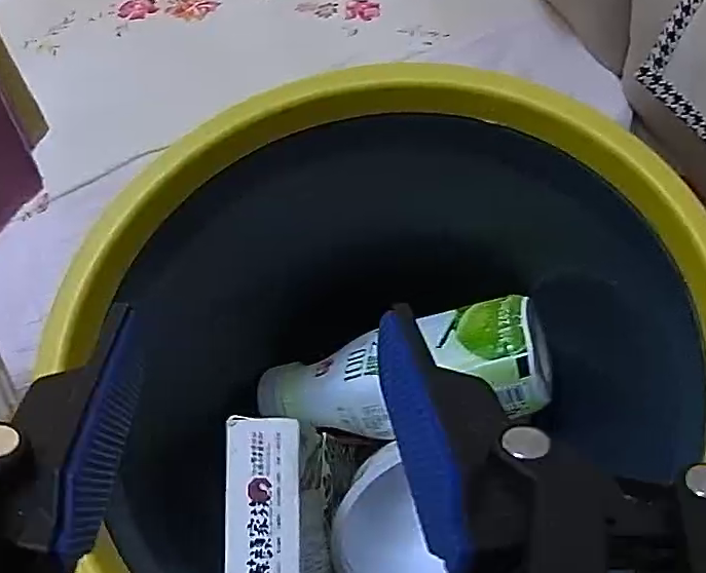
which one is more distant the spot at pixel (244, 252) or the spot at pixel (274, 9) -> The spot at pixel (274, 9).
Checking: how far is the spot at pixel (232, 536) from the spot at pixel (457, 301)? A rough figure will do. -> 16 centimeters.
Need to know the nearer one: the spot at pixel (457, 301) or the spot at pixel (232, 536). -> The spot at pixel (232, 536).
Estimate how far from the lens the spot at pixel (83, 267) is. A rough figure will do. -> 21 centimeters.
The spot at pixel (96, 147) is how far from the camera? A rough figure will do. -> 84 centimeters.
